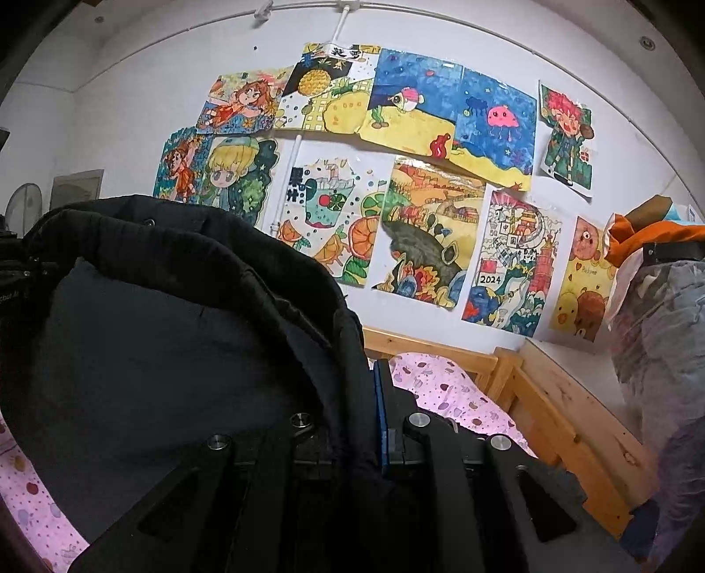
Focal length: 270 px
Operator: I'd like the distance from the camera to the spot at (572, 225). No need to be exact. Spell it out.
Robot: Six hundred millimetres.
Operator: Tell me the distance between the camera and the spot at (460, 347). No need to be exact. Spell it out.
Robot: Seven hundred thirteen millimetres.
Operator: Order the spot at (479, 415) and the spot at (522, 412) by distance to the camera: which is closest?
Robot: The spot at (479, 415).
Operator: Which is closer to the camera if you compare the spot at (247, 443) and the spot at (461, 300)?
Robot: The spot at (247, 443).
Operator: distance camera the spot at (457, 79)
No need to be exact. Spell it out.
Robot: Five hundred fifty-six millimetres.
Operator: Find the distance between the spot at (461, 300) and the spot at (572, 225). No need to be exact. Spell it out.
Robot: Four hundred forty-one millimetres.
